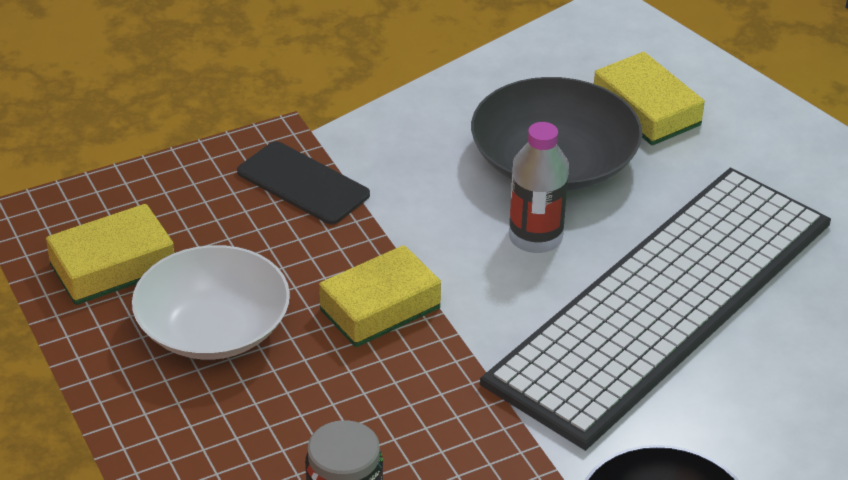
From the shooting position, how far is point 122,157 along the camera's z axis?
311.5 centimetres

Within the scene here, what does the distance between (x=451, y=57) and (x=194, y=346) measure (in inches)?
61.97

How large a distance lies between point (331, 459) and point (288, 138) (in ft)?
1.94

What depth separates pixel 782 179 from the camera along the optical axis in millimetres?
2065

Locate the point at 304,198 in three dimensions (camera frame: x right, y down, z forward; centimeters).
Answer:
(-13.0, -4.5, 201.7)

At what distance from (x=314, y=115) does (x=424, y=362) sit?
1.42 meters

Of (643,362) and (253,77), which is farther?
(253,77)

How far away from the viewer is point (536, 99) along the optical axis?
212.6 cm

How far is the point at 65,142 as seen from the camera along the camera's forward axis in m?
3.14

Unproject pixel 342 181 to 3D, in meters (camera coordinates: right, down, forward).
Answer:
(-0.089, -0.064, 2.039)

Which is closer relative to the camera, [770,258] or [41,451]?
[770,258]

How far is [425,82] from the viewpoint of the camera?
219.0 cm

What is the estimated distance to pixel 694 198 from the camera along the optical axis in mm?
2017

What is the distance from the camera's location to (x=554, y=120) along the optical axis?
2.12 m

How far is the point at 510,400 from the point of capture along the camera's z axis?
1.80m

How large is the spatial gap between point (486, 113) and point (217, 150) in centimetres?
30.5

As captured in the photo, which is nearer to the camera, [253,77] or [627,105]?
[627,105]
